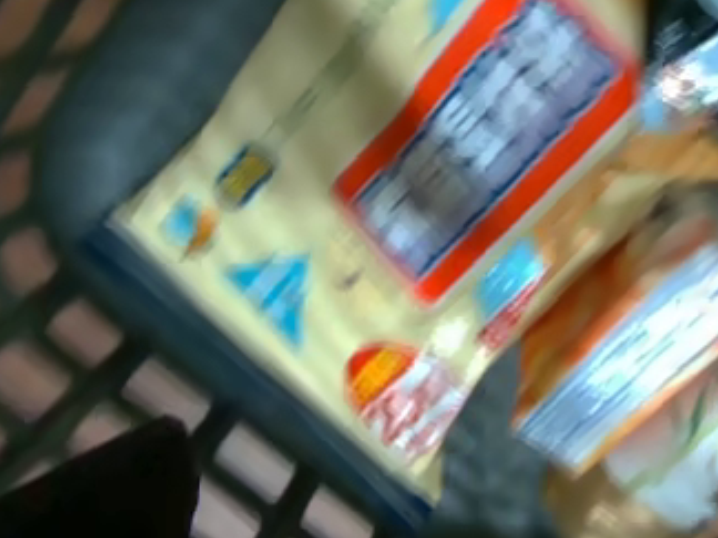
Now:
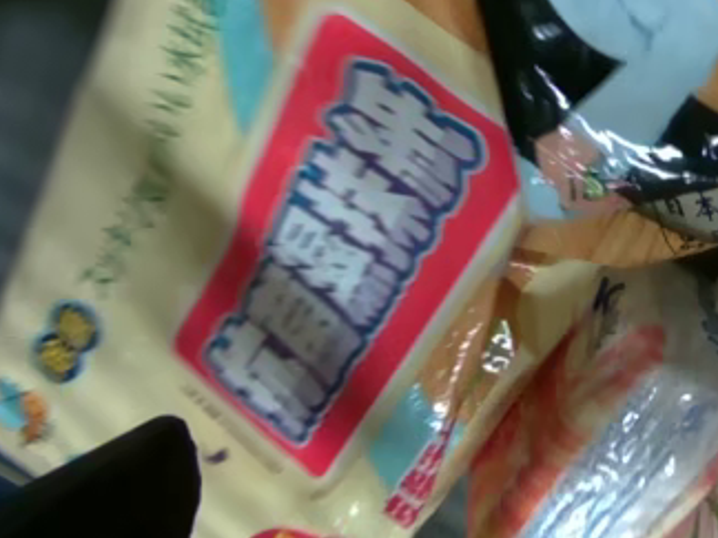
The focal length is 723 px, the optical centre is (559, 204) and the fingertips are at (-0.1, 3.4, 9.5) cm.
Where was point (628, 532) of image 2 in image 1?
[662, 369]
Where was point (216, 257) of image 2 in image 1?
[383, 125]
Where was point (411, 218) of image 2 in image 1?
[549, 114]
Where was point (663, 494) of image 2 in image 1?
[693, 344]
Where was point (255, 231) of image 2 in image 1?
[422, 108]
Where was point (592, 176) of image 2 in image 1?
[693, 99]
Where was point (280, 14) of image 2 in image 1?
out of view
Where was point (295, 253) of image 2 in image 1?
[449, 129]
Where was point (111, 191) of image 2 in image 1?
[314, 61]
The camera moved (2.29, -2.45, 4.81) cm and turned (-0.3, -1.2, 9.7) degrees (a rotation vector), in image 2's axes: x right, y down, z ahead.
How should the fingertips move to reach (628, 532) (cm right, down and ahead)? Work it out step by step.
Same point in image 1: (662, 369)
Lens distortion: small
Without the rotation = (662, 369) rotated by (0.3, 1.2, -9.7) degrees = (703, 345)
Parallax in y = 345 − 532 = -187 px
Pixels from centre = 345 − 204 = 141 px
Depth = (focal length × move down − pixels from centre × move ahead) ÷ parallax = (723 × (-2.45) − 141 × 4.81) ÷ (-187) = (-1771.35 − 678.21) ÷ (-187) = -2449.56 ÷ (-187) = 13.1 cm
Right of the camera = (x − centre x) × depth ÷ focal length = (628 − 559) × 13.1 ÷ 723 = 1.3 cm
Down from the camera = (y − centre y) × depth ÷ focal length = (532 − 204) × 13.1 ÷ 723 = 5.9 cm
From the fingertips = (right, down, depth) − fingertips = (1.3, 5.9, 13.1) − (-0.1, 3.4, 9.5) = (1.4, 2.5, 3.6) cm
Between the fingers? no
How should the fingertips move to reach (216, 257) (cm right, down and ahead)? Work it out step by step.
Same point in image 1: (383, 125)
Lens distortion: small
Without the rotation = (383, 125) rotated by (0.3, 1.2, -9.7) degrees = (388, 151)
Parallax in x = 388 − 216 = 172 px
Pixels from centre = 388 − 559 = -171 px
Depth = (focal length × move right − pixels from centre × move ahead) ÷ parallax = (723 × 2.29 − (-171) × 4.81) ÷ 172 = (1655.67 − (-822.51)) ÷ 172 = 2478.18 ÷ 172 = 14.4 cm
Right of the camera = (x − centre x) × depth ÷ focal length = (216 − 559) × 14.4 ÷ 723 = -6.8 cm
Down from the camera = (y − centre y) × depth ÷ focal length = (257 − 204) × 14.4 ÷ 723 = 1.1 cm
From the fingertips = (right, down, depth) − fingertips = (-6.8, 1.1, 14.4) − (-0.1, 3.4, 9.5) = (-6.7, -2.3, 4.9) cm
Between the fingers? no
